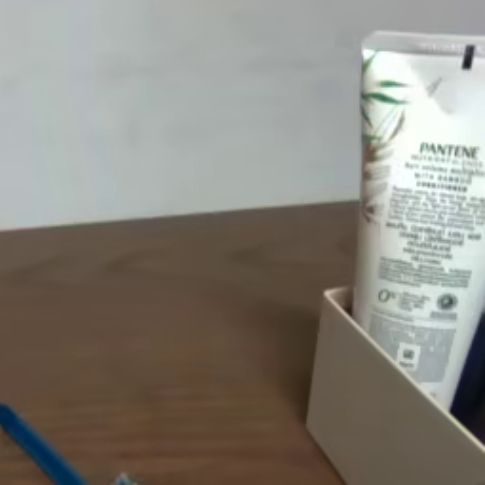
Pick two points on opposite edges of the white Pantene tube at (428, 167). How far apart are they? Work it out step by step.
Real span ≈ 12.7 cm
Endpoints: (366, 331), (479, 37)
Apparent span = √((479 − 366)² + (331 − 37)²) = 315 px
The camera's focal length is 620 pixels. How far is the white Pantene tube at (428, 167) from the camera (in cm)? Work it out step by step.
Distance = focal length × real span ÷ apparent span = 620 × 12.7 ÷ 315 = 25.0 cm
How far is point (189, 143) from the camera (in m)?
0.588
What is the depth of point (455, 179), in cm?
24.0
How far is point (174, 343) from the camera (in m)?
0.435
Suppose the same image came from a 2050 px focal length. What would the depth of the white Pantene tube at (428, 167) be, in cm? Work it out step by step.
Distance = focal length × real span ÷ apparent span = 2050 × 12.7 ÷ 315 = 82.7 cm
